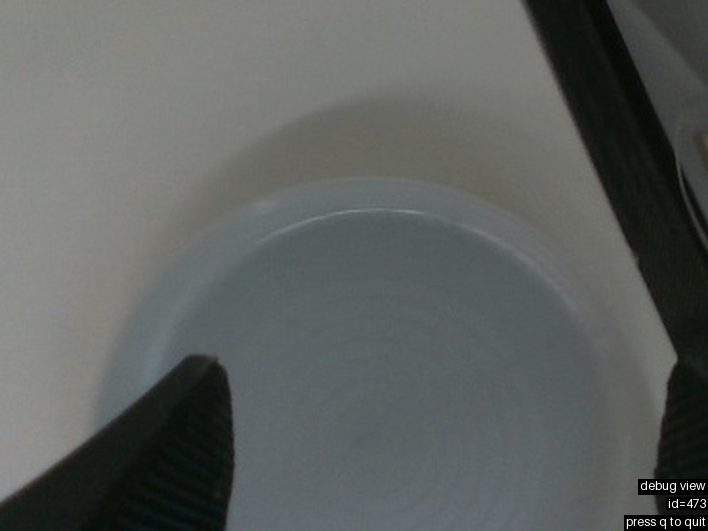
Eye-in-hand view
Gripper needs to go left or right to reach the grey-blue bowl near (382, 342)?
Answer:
left
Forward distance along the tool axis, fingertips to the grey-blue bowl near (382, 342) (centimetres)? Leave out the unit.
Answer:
15.6
